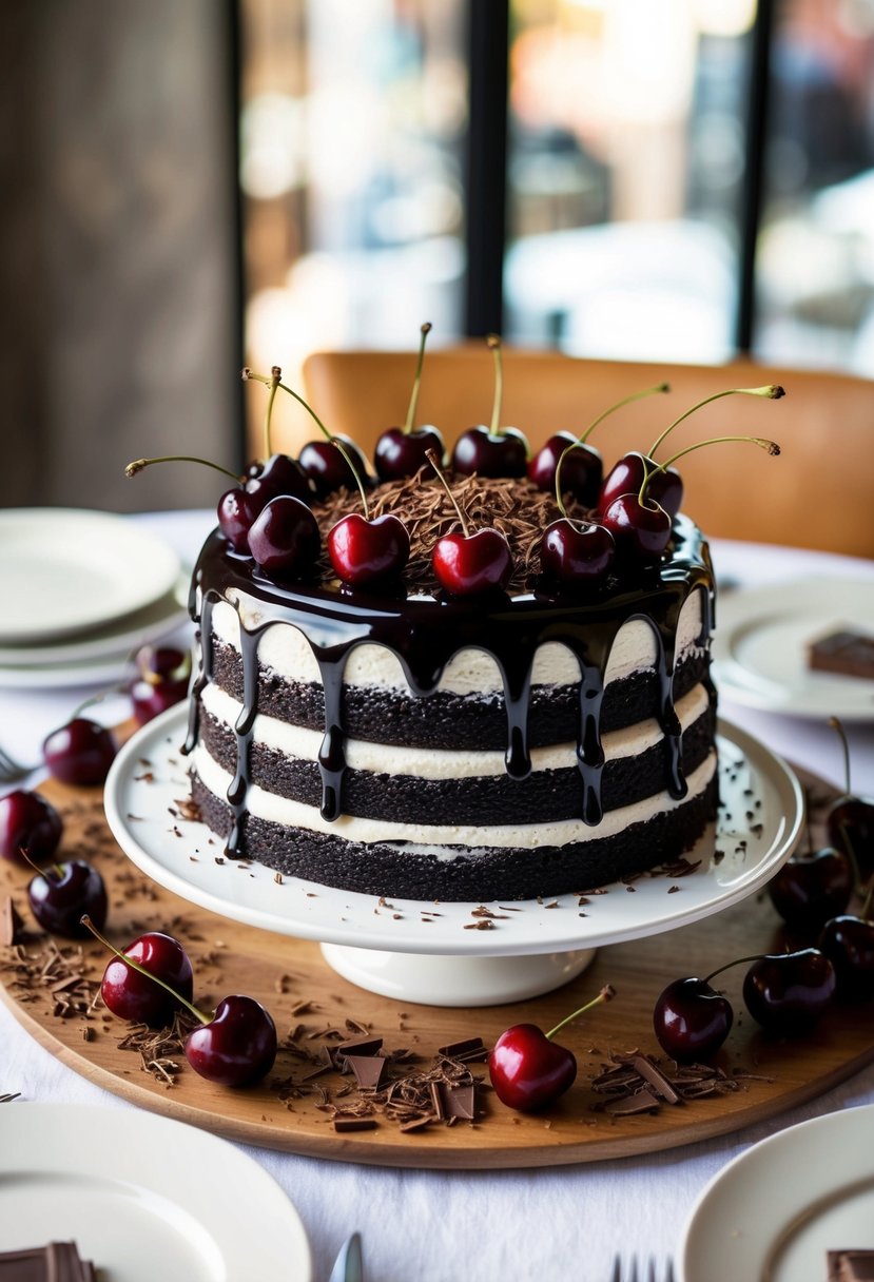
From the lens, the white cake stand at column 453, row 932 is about six hundred seventy-four millimetres away.
